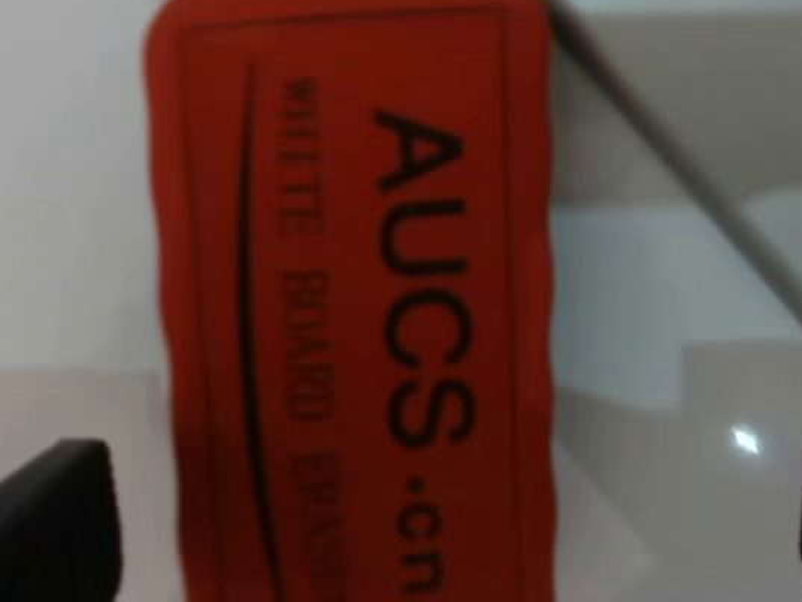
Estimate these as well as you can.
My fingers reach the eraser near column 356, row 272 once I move 1 cm to the left, 2 cm up and 2 cm forward.
